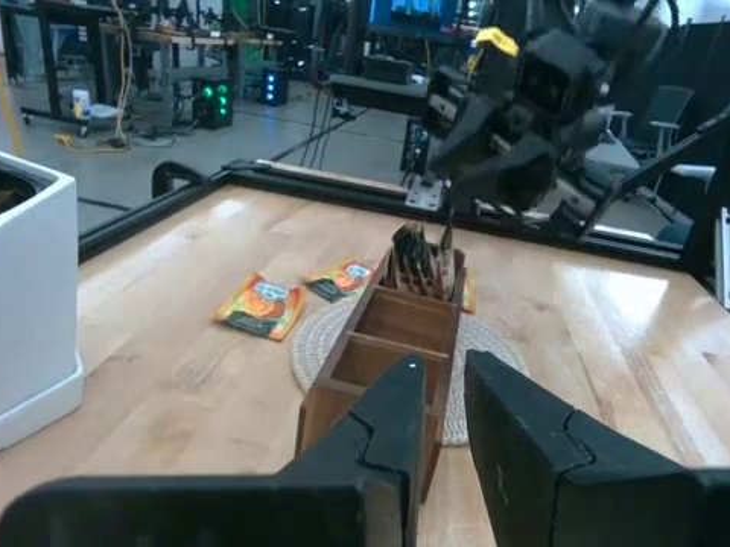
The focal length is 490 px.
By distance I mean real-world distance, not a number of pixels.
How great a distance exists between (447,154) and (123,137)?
3.630m

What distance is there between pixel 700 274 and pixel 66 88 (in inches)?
172.79

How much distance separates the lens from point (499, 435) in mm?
79

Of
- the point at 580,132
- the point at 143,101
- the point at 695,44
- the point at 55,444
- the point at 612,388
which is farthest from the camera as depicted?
the point at 143,101

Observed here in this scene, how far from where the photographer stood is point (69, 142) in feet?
10.943

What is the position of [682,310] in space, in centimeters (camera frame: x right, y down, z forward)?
(38.1, 4.5, 56.5)

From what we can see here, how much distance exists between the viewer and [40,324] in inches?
11.08

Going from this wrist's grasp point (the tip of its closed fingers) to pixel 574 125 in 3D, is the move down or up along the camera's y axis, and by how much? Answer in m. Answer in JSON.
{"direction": "up", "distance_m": 0.131}

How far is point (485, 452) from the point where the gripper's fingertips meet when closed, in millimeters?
25

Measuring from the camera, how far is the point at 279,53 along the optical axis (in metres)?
4.275

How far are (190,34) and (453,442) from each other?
3695 millimetres

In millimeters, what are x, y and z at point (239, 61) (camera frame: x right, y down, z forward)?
(-1033, -1758, 4150)

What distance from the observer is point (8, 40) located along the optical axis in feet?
12.292

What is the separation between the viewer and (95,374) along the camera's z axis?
35.2 centimetres

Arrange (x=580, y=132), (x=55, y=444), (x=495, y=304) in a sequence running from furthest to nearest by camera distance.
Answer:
(x=495, y=304) > (x=580, y=132) > (x=55, y=444)

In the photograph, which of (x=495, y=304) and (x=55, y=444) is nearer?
(x=55, y=444)

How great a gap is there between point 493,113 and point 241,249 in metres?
0.315

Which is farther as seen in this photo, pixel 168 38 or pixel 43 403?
pixel 168 38

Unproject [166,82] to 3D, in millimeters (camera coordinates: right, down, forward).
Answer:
(-1406, -1358, 3588)

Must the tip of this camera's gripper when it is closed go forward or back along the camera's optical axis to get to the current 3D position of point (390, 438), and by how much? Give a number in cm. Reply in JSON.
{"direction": "back", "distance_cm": 4.2}

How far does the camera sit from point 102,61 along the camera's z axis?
3.489 m

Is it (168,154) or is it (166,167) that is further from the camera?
(168,154)

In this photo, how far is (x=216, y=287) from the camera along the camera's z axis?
0.477m

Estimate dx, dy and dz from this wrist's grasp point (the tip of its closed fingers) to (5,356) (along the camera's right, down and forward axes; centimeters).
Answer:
(-20.5, 2.3, 15.9)

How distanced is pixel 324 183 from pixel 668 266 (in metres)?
0.521

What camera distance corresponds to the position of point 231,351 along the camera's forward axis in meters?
0.394

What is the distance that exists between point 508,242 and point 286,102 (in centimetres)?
450.5
